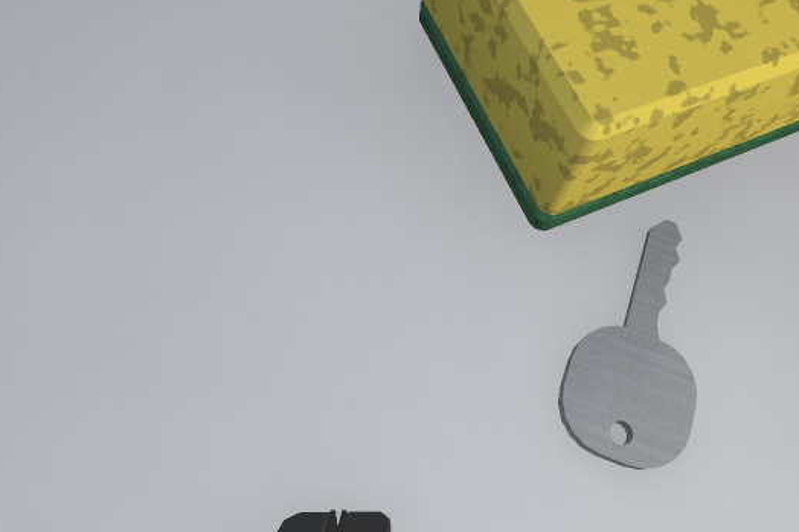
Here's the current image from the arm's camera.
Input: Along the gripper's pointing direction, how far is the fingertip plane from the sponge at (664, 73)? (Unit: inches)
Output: Roughly 0.9 in.
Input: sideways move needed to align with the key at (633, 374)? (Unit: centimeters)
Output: 4.9 cm right.
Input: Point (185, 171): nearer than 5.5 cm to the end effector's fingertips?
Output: No.
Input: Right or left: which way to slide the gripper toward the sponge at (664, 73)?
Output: Right.
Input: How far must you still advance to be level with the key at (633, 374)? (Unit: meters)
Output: Roughly 0.020 m.
